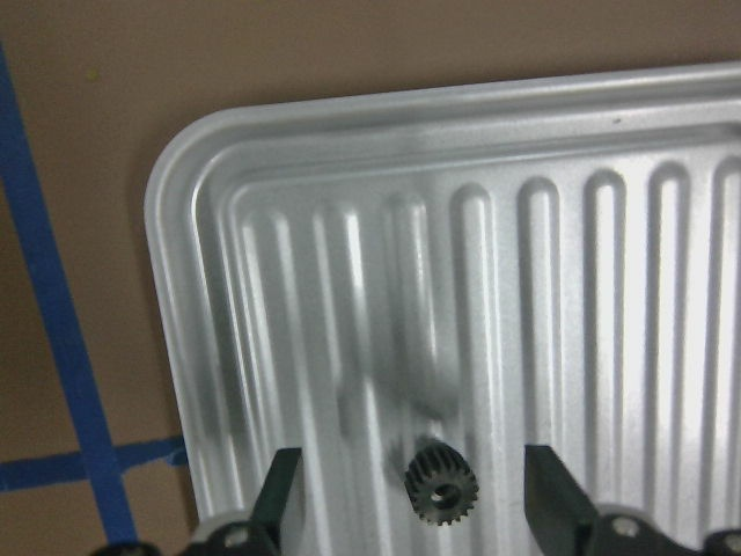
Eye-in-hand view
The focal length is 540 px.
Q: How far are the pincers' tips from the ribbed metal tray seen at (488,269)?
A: 6.5 centimetres
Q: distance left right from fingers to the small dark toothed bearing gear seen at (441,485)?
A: 1.0 centimetres right
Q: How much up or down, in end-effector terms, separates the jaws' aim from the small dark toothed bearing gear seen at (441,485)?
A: 0.9 centimetres down
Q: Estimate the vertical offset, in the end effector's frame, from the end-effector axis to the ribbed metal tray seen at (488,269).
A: 5.9 centimetres up
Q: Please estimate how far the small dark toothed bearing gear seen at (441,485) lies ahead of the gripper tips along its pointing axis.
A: 0.8 centimetres
